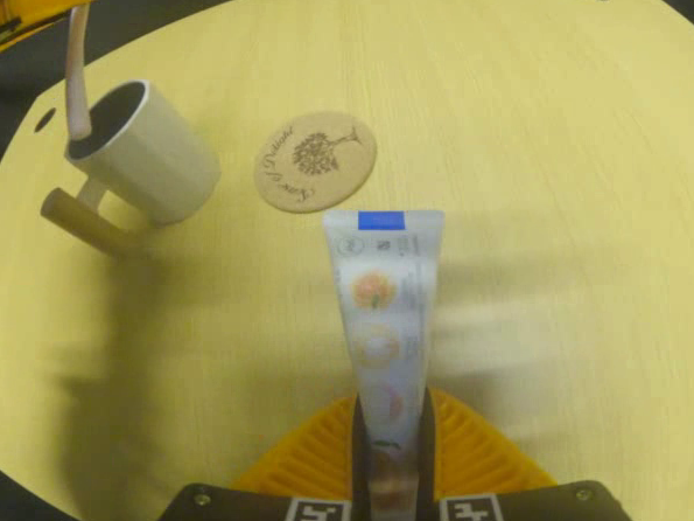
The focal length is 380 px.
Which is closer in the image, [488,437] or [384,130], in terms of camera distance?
[488,437]

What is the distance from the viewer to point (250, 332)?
231mm

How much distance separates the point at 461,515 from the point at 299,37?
1.546ft

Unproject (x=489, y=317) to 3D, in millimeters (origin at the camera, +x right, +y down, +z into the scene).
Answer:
(79, 35, 202)

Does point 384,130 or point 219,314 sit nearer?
point 219,314

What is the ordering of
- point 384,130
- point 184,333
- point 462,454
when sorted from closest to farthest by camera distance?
point 462,454
point 184,333
point 384,130

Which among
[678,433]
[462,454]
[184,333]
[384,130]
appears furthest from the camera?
[384,130]

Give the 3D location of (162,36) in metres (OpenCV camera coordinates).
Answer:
(-0.317, -0.424, 0.486)

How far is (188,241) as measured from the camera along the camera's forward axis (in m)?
0.271

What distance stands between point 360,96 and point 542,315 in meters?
0.238

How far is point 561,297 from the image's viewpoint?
0.196 m

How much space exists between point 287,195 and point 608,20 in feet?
1.366

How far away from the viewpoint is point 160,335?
245 millimetres

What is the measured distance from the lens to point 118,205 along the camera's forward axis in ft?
1.016

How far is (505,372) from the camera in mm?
188

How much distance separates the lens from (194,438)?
211 millimetres

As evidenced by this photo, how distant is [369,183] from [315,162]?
46 millimetres

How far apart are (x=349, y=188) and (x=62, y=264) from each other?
0.964ft

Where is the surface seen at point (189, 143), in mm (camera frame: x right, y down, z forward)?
(-113, -95, 246)

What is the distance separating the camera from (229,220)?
0.269 metres

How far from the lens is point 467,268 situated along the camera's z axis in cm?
21.6

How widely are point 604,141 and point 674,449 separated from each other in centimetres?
24.7

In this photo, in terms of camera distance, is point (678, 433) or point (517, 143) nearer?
point (678, 433)
